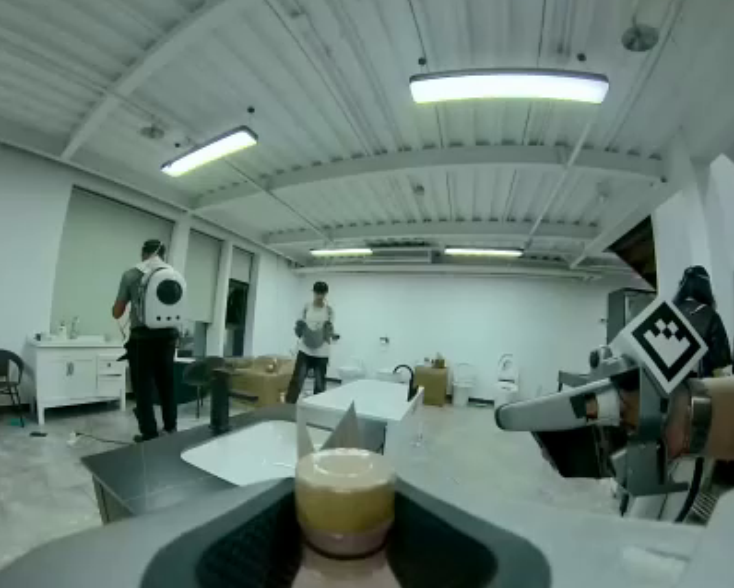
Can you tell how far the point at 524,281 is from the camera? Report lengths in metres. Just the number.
4.90

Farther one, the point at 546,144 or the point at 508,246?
point at 508,246

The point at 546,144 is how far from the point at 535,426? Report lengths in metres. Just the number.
2.87

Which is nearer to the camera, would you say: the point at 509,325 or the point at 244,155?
point at 244,155

